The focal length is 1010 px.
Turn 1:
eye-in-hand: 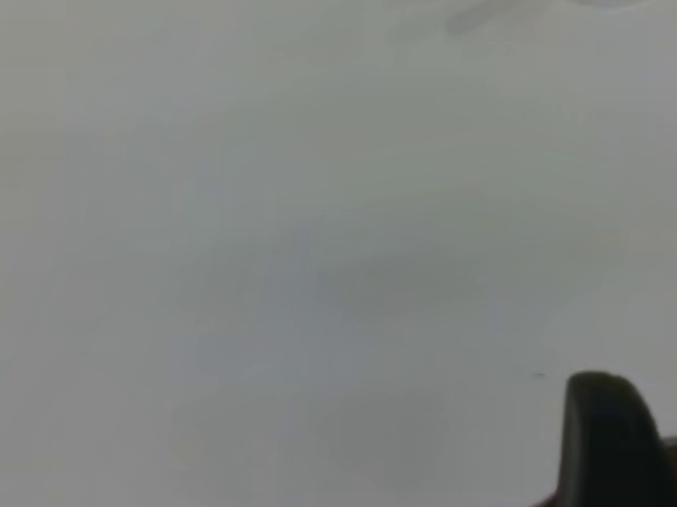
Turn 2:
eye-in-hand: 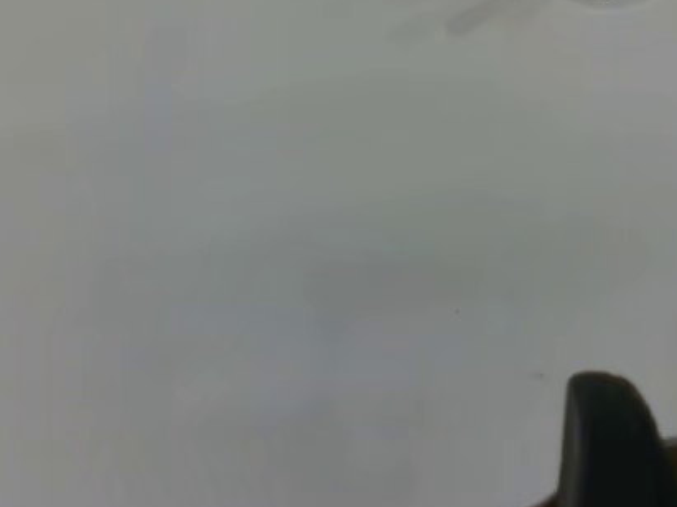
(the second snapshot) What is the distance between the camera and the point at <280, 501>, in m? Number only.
0.462

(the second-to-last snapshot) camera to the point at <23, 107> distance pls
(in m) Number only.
0.551

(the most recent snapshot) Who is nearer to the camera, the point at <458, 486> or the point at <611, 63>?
point at <458, 486>

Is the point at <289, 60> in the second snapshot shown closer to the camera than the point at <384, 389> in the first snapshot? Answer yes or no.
No

